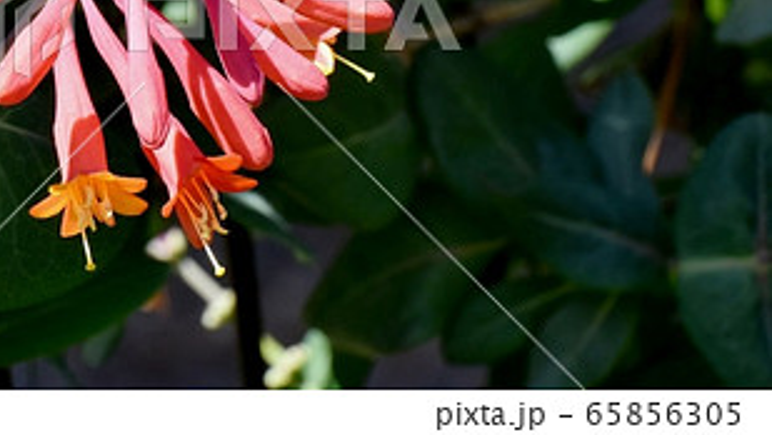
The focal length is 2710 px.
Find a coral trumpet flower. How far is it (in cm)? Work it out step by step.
Position in the image: (83, 161)
Edges: (66, 28), (93, 268)
Size in pixels = sqrt((93 - 66)^2 + (268 - 28)^2) = 242 px
True size ≈ 3.9 cm
Distance from the camera = focal length * true size / size in pixels = 2710 * 3.9 / 242 = 43.7 cm
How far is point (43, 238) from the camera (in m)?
0.51
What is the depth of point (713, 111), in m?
0.70
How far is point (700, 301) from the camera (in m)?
0.58
